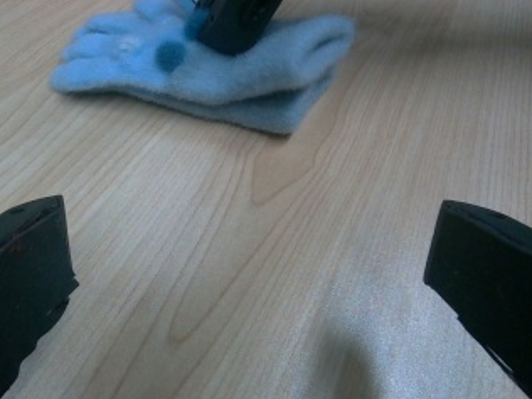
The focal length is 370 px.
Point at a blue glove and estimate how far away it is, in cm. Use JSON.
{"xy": [135, 54], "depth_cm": 16.8}
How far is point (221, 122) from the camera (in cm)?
17.1
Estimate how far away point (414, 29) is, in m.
0.231
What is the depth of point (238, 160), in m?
0.155
